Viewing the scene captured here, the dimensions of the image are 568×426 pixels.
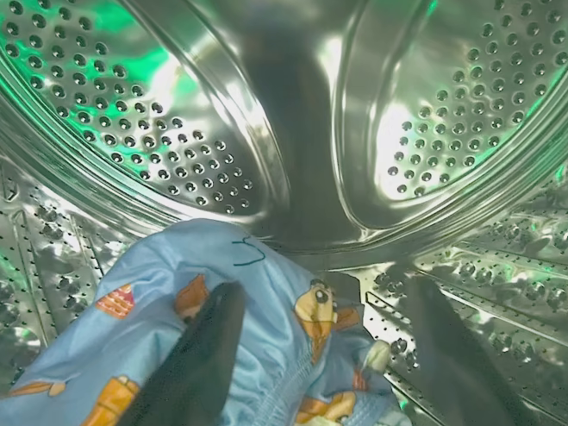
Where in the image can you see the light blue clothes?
(70, 396)

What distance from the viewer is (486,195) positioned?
0.319 metres

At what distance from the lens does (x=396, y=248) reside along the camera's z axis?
1.219 feet

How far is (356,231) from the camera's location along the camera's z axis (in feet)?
1.222

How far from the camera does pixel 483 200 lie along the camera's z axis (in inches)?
12.67
